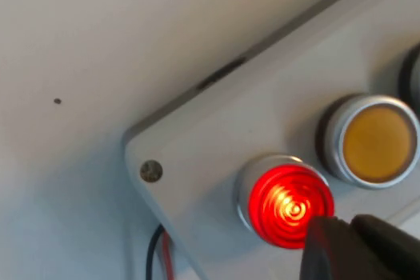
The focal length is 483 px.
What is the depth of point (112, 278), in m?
0.22
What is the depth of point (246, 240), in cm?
15.3
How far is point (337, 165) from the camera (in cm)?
14.4
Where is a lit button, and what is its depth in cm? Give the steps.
Location: (290, 205)
Opposite edges: (253, 229), (309, 167)
Size in pixels = √((309 - 253)² + (229 - 167)²) = 84 px
Physical size ≈ 2.4 cm
Depth = focal length × physical size / size in pixels = 483 × 2.4 / 84 = 13.8 cm
